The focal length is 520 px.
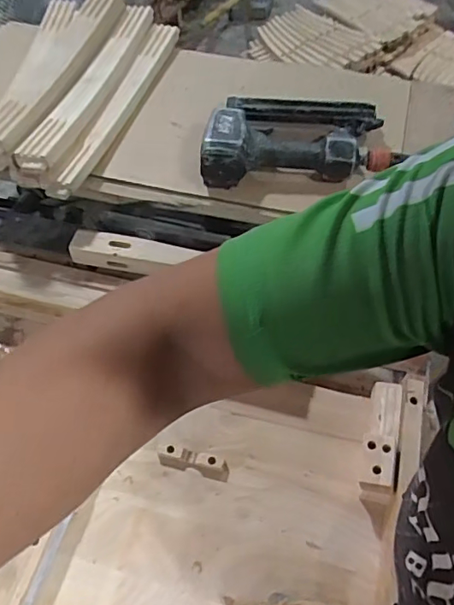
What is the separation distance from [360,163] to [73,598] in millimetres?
598

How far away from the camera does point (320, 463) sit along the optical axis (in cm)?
62.4

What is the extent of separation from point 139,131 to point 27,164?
17.5 cm

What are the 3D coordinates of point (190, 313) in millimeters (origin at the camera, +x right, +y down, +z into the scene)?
(-19, 5, 262)

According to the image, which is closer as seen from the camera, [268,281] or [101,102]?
[268,281]

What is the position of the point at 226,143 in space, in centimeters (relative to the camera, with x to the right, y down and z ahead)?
(-0.1, -19.5, 63.5)

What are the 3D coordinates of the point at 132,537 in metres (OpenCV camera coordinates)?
(-0.105, 0.260, 0.576)

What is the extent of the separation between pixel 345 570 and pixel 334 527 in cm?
4.4

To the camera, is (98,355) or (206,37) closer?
(98,355)

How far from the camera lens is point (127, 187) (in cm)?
68.8

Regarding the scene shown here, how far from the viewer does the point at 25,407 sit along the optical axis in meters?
0.233

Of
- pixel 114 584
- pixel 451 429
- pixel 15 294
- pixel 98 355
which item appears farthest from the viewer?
pixel 15 294

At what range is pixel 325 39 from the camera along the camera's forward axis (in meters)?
2.154

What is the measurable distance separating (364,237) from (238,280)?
2.55 inches

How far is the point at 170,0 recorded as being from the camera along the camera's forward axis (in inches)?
94.17

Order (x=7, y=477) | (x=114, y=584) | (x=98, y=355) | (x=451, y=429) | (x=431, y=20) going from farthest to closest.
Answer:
1. (x=431, y=20)
2. (x=114, y=584)
3. (x=451, y=429)
4. (x=98, y=355)
5. (x=7, y=477)

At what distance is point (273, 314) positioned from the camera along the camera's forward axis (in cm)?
25.4

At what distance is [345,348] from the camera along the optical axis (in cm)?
26.4

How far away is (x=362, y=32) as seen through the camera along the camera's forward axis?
7.308 feet

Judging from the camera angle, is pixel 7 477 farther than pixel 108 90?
No

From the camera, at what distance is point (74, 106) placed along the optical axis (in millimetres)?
698

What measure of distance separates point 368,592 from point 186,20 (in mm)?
2504

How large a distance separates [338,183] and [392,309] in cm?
45.0
